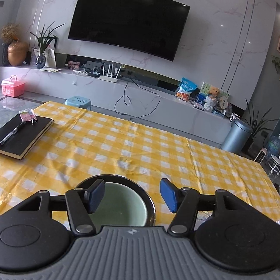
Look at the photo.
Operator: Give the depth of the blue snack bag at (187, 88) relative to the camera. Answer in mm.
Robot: Approx. 1729mm.
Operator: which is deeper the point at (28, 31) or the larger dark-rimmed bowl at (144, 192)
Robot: The point at (28, 31).
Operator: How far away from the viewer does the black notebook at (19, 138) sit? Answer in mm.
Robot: Approx. 353mm.
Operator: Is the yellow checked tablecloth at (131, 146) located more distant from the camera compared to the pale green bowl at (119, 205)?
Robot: Yes.
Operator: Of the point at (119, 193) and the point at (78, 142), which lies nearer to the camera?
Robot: The point at (119, 193).
